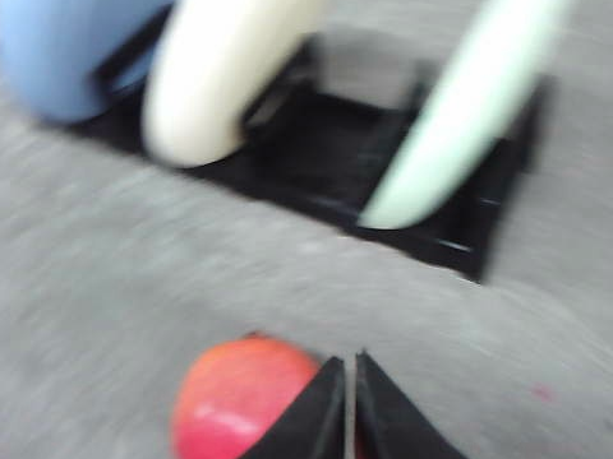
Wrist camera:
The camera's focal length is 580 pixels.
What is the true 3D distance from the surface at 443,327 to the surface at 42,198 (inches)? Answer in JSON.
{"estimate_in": 12.6}

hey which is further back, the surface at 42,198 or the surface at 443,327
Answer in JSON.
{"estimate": "surface at 42,198"}

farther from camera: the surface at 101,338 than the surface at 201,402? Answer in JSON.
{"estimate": true}

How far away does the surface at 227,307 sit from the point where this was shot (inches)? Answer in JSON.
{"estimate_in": 14.9}

